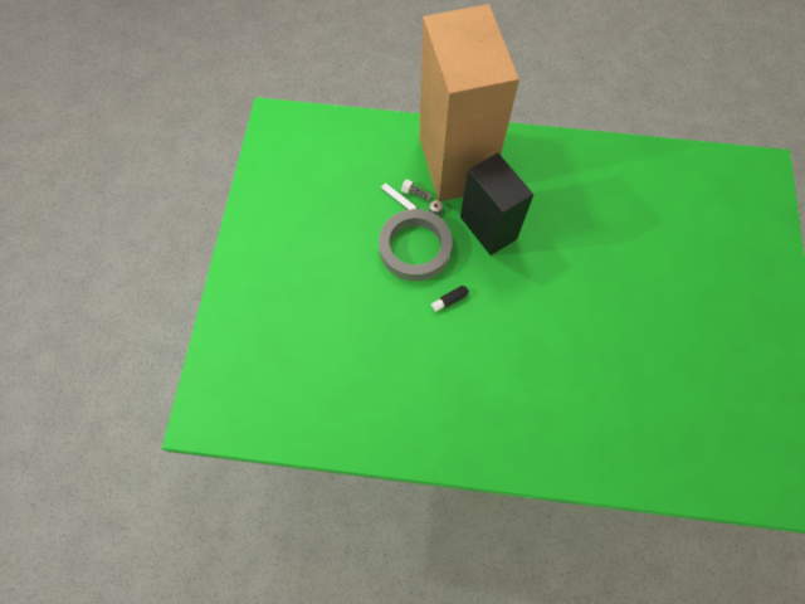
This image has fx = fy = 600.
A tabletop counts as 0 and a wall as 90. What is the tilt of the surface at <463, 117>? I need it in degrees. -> 90 deg
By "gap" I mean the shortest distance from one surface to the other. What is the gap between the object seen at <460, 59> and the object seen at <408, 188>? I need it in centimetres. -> 1 centimeter
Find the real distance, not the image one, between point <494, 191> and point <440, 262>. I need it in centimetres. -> 13 centimeters
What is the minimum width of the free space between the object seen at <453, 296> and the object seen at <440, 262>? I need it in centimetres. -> 4 centimeters
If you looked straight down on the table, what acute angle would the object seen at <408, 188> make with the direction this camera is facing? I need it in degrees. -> 60 deg
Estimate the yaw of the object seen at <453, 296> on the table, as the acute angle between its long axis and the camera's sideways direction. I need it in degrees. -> 30 deg
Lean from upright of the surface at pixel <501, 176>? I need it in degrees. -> 90 deg
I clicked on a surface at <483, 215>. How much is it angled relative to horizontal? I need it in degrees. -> 90 deg
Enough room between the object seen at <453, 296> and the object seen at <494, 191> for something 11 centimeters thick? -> No
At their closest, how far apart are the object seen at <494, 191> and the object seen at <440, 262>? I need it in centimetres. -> 3 centimeters
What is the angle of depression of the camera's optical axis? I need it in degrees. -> 68 deg
